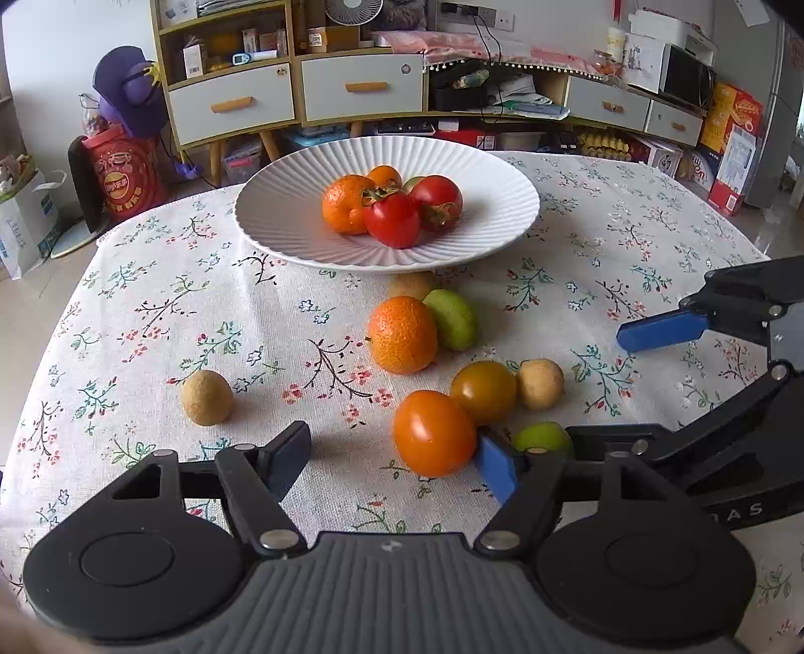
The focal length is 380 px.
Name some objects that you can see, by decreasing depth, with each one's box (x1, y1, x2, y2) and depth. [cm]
1. red plastic container: [82, 124, 167, 222]; 85.1 cm
2. orange tomato: [367, 166, 403, 188]; 26.2 cm
3. white plate: [234, 136, 540, 273]; 23.9 cm
4. orange tomato: [322, 175, 375, 235]; 22.6 cm
5. red tomato: [411, 175, 463, 233]; 22.3 cm
6. red tomato: [363, 191, 421, 249]; 20.9 cm
7. small tan ball: [387, 271, 439, 301]; 19.8 cm
8. green fruit: [424, 289, 478, 352]; 17.8 cm
9. orange tomato: [367, 296, 438, 375]; 16.5 cm
10. small tan ball: [518, 359, 564, 411]; 15.5 cm
11. small tan ball: [180, 370, 234, 426]; 15.4 cm
12. orange tomato: [450, 361, 517, 426]; 15.2 cm
13. orange tomato: [393, 390, 476, 477]; 13.5 cm
14. green fruit: [512, 422, 574, 456]; 13.3 cm

